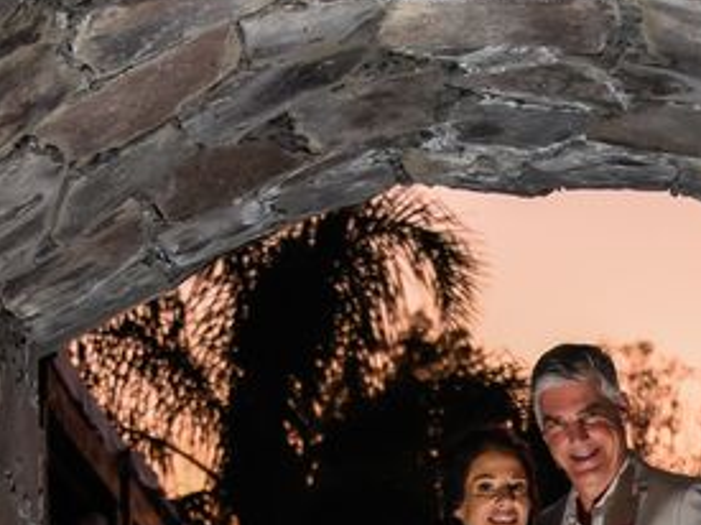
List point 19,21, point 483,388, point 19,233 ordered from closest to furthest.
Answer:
1. point 19,21
2. point 19,233
3. point 483,388

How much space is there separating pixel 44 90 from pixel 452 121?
108 centimetres

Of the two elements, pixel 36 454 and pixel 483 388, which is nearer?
pixel 36 454

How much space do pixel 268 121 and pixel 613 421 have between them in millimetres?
788

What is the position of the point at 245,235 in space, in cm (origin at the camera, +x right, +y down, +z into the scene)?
(-19, -5, 579)

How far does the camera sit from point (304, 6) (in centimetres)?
466

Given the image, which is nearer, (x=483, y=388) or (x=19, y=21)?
(x=19, y=21)

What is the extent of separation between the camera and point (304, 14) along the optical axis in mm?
4693

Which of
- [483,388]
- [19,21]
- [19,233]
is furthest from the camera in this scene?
[483,388]

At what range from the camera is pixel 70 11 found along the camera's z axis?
4.32 m

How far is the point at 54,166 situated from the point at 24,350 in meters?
0.86

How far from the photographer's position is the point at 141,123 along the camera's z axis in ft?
16.1

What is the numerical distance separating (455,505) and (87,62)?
1383mm

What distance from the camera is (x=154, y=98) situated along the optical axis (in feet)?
15.8

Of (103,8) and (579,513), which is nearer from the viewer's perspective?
(103,8)

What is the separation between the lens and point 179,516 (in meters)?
9.09

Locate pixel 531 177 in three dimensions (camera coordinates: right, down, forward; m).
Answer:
(0.34, -0.16, 5.85)

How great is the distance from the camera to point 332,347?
21.0 meters

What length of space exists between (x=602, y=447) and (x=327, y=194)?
0.73 m

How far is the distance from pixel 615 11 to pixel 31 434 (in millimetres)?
1552

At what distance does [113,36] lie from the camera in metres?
4.48

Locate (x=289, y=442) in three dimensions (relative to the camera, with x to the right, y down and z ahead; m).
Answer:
(-0.40, 1.17, 20.68)

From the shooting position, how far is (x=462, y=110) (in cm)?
539
